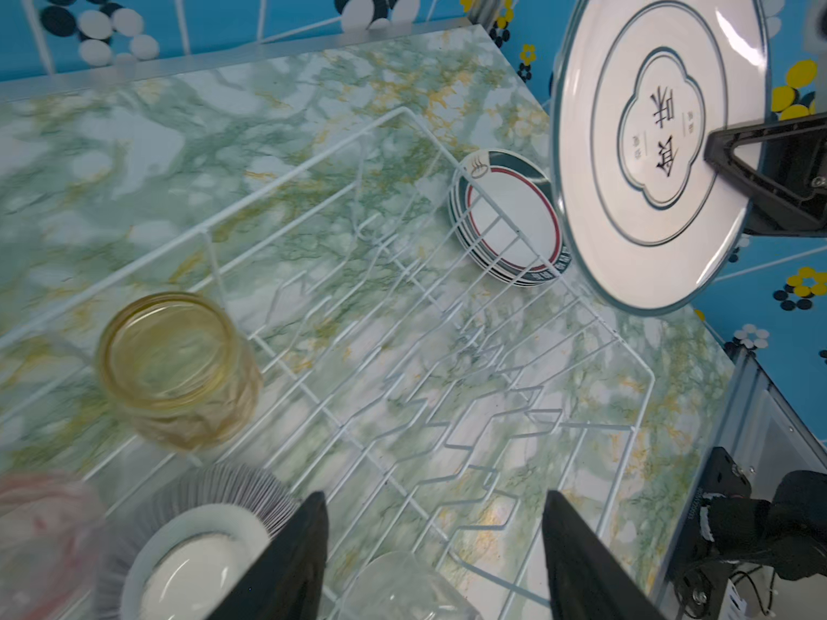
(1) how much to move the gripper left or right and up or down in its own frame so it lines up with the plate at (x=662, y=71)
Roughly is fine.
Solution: Aligning the claw with the plate at (x=662, y=71) in gripper coordinates takes 12 cm to the right and 10 cm up.
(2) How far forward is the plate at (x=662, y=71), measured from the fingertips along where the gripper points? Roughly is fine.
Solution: Around 16 cm to go.
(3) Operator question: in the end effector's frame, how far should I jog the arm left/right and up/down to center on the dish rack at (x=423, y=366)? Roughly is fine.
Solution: Go 1 cm to the left and 14 cm down.
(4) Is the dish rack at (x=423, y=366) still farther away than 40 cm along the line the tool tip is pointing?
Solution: Nope.
